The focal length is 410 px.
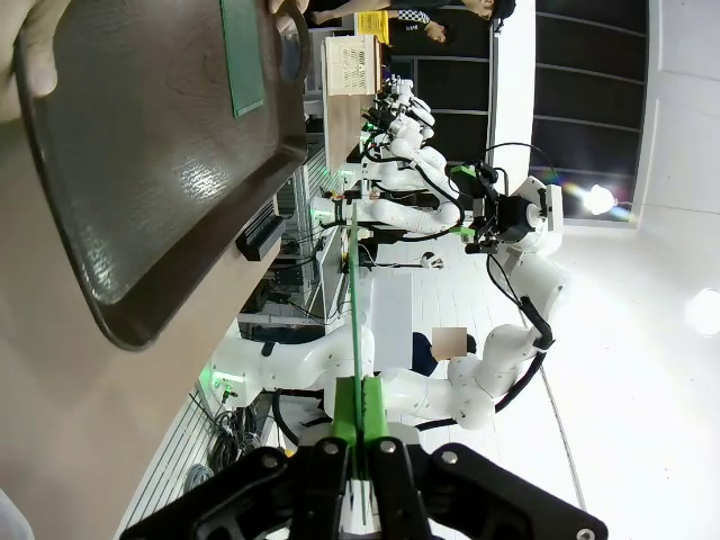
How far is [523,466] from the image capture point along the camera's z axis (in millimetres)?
2563

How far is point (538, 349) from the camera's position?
772mm

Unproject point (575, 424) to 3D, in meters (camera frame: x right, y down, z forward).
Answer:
(1.716, 1.199, 2.789)

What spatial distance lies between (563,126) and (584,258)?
1.906 m

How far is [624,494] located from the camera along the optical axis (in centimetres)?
217.6

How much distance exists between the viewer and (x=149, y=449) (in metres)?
0.473

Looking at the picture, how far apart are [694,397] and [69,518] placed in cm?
419.0

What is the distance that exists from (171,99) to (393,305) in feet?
6.898

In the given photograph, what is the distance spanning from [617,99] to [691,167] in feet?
4.825

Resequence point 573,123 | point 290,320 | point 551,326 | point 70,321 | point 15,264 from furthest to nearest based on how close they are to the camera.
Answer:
point 573,123
point 290,320
point 551,326
point 70,321
point 15,264

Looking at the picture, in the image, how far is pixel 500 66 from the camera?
4.737m

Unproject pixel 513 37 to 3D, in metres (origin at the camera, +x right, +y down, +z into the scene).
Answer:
(2.028, -3.157, 4.499)

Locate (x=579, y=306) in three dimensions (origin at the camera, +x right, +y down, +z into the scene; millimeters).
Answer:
(2341, 338, 3911)

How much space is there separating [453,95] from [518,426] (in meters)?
4.344

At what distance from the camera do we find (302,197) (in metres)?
1.807

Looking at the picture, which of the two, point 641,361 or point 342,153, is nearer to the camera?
point 342,153

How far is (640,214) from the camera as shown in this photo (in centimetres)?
502.1

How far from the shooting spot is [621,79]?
4.432m

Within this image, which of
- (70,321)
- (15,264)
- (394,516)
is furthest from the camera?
(70,321)

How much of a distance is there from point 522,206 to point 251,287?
1.884ft

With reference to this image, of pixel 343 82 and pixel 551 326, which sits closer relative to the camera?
pixel 551 326

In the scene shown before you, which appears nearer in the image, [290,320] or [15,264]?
[15,264]

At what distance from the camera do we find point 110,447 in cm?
39.2
